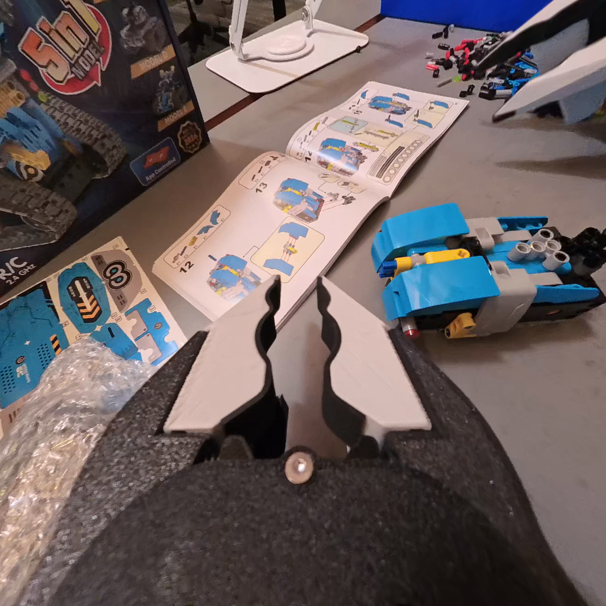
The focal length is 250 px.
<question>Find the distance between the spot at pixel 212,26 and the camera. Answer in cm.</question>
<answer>194.4 cm.</answer>
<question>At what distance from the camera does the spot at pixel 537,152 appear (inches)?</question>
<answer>9.8 in.</answer>
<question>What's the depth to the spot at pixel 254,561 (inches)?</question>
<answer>1.6 in.</answer>
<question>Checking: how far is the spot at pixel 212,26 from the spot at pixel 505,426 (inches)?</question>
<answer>115.9 in.</answer>
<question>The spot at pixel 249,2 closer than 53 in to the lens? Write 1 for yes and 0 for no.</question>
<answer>0</answer>
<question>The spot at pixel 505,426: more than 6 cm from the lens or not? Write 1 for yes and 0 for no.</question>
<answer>1</answer>
